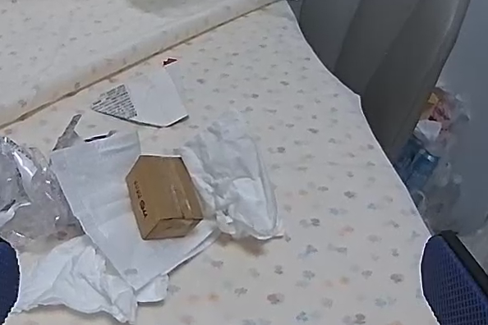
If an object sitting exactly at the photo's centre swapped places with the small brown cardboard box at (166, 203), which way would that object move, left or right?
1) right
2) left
2
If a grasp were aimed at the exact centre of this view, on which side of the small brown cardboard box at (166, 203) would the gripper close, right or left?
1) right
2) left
1
